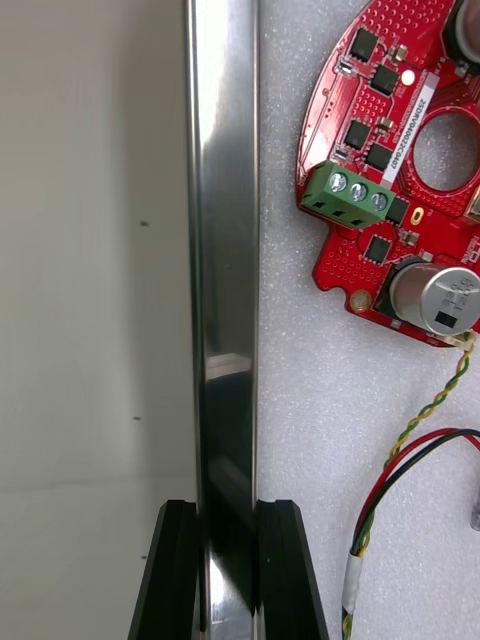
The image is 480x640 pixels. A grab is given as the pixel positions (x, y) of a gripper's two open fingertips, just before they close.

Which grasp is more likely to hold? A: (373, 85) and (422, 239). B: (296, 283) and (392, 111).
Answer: B

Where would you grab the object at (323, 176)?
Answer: [[318, 252], [366, 145]]

